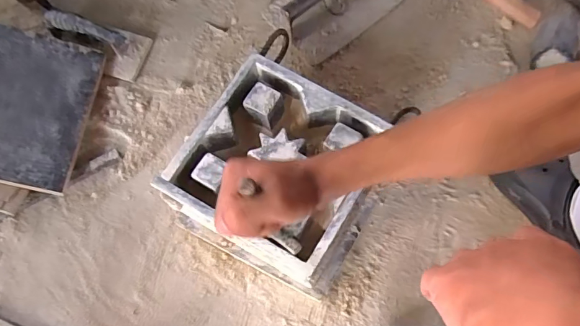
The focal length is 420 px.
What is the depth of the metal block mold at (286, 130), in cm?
59.6
